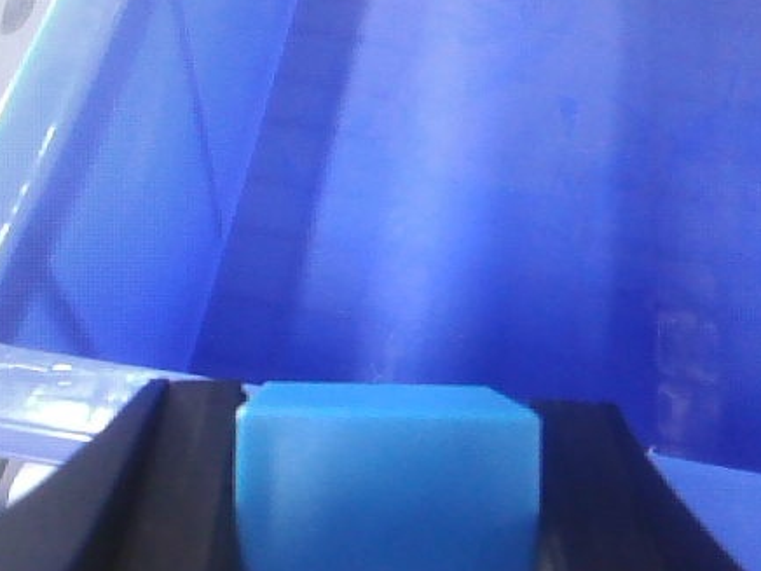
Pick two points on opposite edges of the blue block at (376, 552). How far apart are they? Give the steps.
Actual size ≈ 3.1 cm
Opposite edges: (242, 552), (530, 554)
Size in pixels = √((530 - 242)² + (554 - 552)²) = 288 px
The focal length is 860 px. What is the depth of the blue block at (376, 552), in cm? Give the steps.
Depth = focal length × actual size / size in pixels = 860 × 3.1 / 288 = 9.3 cm
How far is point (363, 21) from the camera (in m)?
0.449
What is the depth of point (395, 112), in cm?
42.0
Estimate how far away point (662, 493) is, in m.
0.094
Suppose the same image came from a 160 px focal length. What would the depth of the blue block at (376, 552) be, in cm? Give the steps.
Depth = focal length × actual size / size in pixels = 160 × 3.1 / 288 = 1.7 cm
